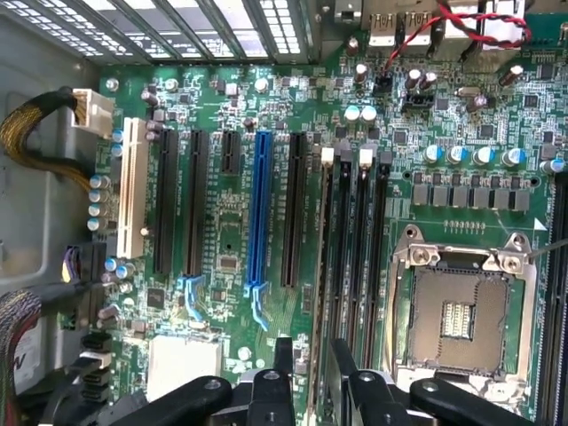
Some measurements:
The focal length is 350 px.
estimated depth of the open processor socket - 7.7 inches
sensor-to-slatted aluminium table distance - no slatted aluminium table in view
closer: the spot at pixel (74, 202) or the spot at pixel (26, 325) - the spot at pixel (26, 325)
